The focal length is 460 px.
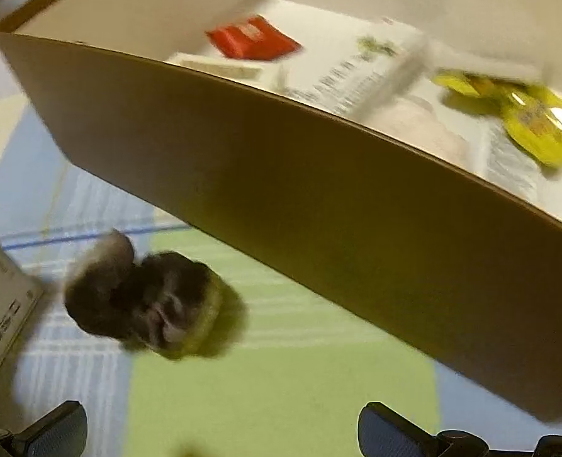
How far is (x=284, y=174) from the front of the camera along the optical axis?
169 mm

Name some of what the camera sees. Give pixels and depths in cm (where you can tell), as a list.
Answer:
- yellowish band (148, 300)
- red packet (252, 38): 32.9 cm

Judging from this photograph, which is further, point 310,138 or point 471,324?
point 471,324

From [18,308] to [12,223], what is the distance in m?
0.082

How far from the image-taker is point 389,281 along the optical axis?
182mm

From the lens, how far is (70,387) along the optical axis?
21.5 centimetres

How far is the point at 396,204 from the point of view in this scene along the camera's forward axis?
143 millimetres

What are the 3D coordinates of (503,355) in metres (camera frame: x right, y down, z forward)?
(0.089, 0.046, 0.167)

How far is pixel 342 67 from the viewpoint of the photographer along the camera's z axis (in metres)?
0.293

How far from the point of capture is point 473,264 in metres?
0.141

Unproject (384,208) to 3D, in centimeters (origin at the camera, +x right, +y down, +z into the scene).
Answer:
(3.3, -0.7, 14.9)

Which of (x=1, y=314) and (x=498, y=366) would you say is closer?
(x=498, y=366)

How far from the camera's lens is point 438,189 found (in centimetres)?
12.6

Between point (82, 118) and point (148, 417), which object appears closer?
point (148, 417)

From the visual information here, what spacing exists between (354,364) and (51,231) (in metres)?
0.202

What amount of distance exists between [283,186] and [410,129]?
0.251 feet

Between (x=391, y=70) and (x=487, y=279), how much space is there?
0.191 metres

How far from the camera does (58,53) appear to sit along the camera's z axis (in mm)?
189
